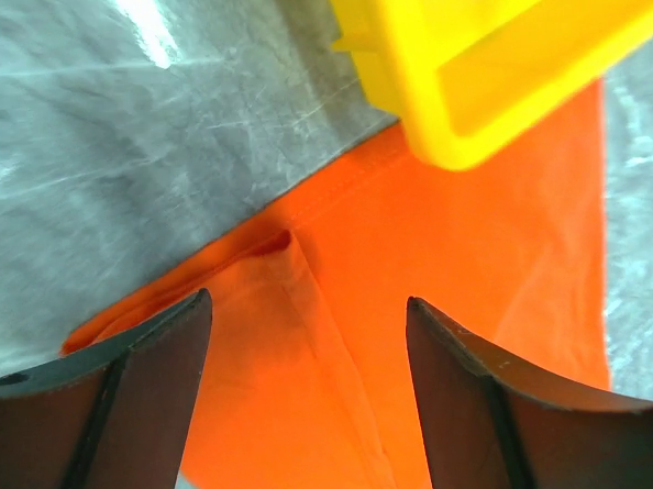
[request] What distance separates the spot at pixel (29, 248) from the camera (centimeters)?
[reply] 15.7cm.
[request] What's the distance from my viewpoint to the spot at pixel (628, 40) (centimeters)?
[reply] 16.7cm.
[request] Depth reading at the spot at pixel (608, 134) (centimeters)?
[reply] 28.6cm.
[request] The spot at pixel (550, 360) closer than the spot at pixel (572, 65)? Answer yes or no.
[reply] No.
[request] How far does the spot at pixel (263, 453) lie from the point of view of this shot (centimeters)?
[reply] 24.8cm.
[request] For this image, determine the depth of the spot at pixel (577, 362). Answer in centimeters.
[reply] 38.6cm.
